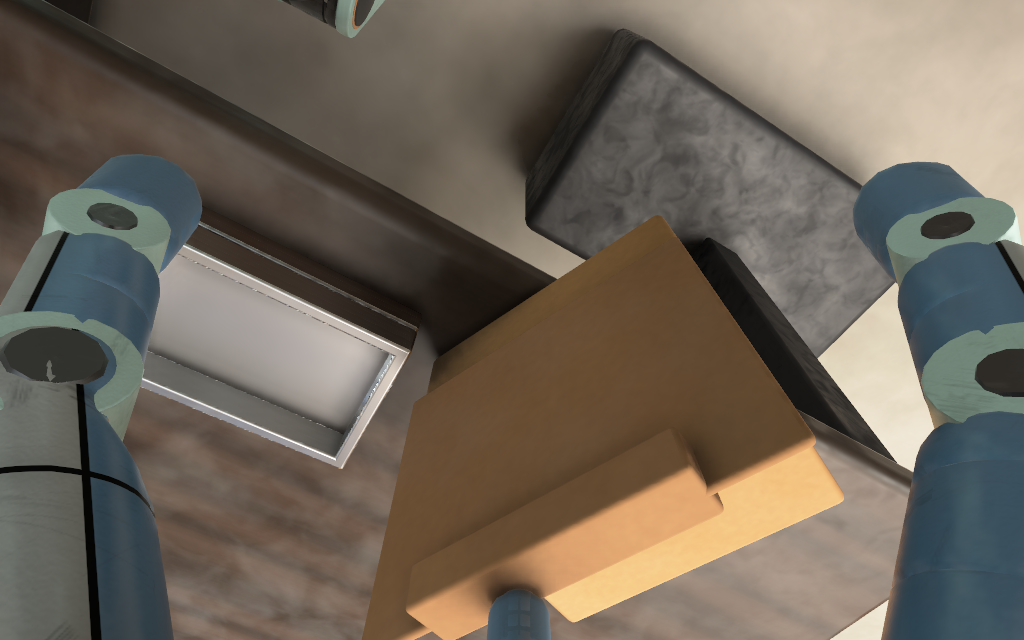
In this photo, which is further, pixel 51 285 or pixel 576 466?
pixel 576 466

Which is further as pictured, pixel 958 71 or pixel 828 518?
pixel 958 71

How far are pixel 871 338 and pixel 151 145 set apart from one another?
4.265ft

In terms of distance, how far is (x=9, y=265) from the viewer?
0.339 metres

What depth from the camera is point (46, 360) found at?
0.065 m

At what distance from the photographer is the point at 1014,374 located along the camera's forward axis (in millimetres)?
64

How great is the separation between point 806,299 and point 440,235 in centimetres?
77.5

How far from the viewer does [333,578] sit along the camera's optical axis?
0.474 meters

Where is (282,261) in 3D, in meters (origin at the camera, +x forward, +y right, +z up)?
(0.316, -0.123, 0.031)

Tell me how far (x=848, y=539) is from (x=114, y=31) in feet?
3.961

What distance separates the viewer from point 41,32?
0.915 feet

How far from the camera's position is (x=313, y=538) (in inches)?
17.73

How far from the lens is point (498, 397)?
0.262 m

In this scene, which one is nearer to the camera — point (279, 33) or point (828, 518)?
point (828, 518)

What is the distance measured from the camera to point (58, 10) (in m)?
0.292

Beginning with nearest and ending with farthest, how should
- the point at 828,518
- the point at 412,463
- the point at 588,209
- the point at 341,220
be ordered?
the point at 412,463 < the point at 341,220 < the point at 828,518 < the point at 588,209

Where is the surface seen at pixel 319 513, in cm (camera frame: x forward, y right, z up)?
(43.6, -14.3, -14.4)

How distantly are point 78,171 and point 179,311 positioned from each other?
3.42 inches

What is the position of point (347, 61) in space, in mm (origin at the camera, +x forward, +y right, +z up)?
(966, -270, 424)

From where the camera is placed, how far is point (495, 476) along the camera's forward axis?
0.220m

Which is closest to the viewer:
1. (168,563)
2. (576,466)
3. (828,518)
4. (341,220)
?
(576,466)

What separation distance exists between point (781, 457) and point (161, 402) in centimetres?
38.2

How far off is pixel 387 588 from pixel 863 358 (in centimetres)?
128.6
